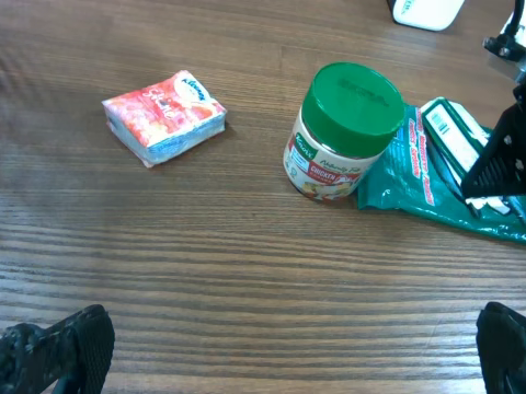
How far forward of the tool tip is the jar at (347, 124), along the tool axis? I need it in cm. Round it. 15 centimetres more.
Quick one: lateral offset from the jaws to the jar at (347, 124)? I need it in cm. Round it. Estimate: 3 centimetres to the right.
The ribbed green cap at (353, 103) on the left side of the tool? No
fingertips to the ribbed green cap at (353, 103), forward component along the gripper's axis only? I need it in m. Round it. 0.16 metres.
